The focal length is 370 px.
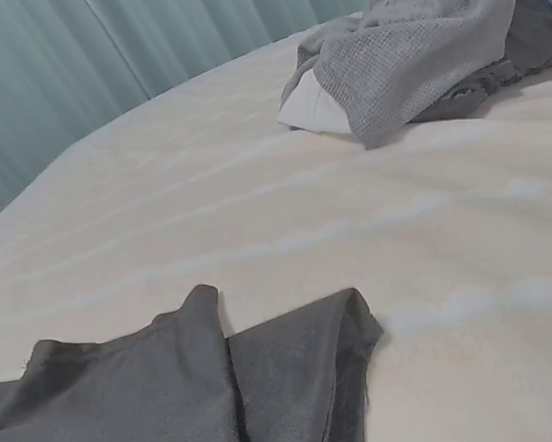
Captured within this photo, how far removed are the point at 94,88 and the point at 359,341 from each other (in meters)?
1.870

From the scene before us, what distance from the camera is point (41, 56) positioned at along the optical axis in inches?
60.92

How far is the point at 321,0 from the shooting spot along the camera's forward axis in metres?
1.374

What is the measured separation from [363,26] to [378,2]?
0.043 meters

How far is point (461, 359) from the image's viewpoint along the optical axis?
128mm

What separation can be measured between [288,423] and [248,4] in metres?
1.595

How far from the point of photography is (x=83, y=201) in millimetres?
575

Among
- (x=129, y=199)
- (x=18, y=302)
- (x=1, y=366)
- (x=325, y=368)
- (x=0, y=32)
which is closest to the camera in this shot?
(x=325, y=368)

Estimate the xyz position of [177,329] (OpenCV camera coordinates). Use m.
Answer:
(-0.050, 0.054, 0.177)

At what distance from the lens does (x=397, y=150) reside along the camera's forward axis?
0.272m

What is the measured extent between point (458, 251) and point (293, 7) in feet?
4.877

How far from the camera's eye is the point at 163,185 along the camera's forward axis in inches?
16.82

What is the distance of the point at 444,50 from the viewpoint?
0.256 m

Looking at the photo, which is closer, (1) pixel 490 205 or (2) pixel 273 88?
(1) pixel 490 205

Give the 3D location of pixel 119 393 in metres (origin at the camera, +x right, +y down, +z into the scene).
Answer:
(-0.076, 0.081, 0.154)

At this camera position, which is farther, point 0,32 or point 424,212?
point 0,32

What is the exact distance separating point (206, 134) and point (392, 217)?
39.2 centimetres

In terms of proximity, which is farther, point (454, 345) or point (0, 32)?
point (0, 32)

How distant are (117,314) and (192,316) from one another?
97 mm

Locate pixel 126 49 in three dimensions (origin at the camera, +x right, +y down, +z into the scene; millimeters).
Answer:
(-633, -781, 1537)

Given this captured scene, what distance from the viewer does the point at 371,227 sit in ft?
0.697

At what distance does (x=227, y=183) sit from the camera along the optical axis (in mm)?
343

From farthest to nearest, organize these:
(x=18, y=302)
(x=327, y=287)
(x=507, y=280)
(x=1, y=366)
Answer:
(x=18, y=302)
(x=1, y=366)
(x=327, y=287)
(x=507, y=280)
